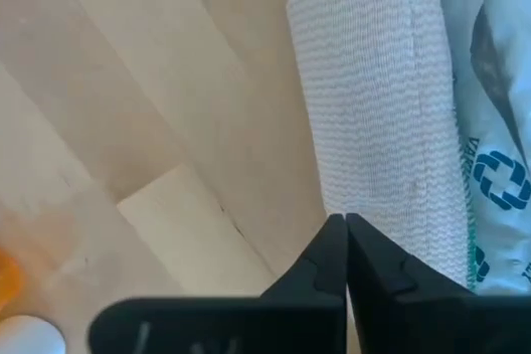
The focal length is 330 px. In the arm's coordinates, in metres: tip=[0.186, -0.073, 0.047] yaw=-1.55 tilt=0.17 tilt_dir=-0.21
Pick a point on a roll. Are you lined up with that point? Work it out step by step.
Roll: at (378, 120)
Spot straight below the gripper: (330, 209)
Offset right in the picture ≈ 0.017 m
Offset up in the picture ≈ 0.038 m
Picture right, in the arm's axes = (cos(yaw), sin(yaw)) = (cos(-1.55), sin(-1.55)) = (0.021, -1.000)
Picture up, in the arm's axes = (-sin(yaw), cos(yaw)) = (1.000, 0.021)
Move = offset right × picture right + offset up × picture up = 0.017 × (0.021, -1.000) + 0.038 × (1.000, 0.021) = (0.038, -0.016) m
New position = tip + move = (0.186, -0.073) + (0.038, -0.016) = (0.224, -0.089) m
Length of the move = √(0.038² + (-0.016)²) = 0.041 m
Lined up (within 0.02 m)? 0.041 ≥ 0.02, so no
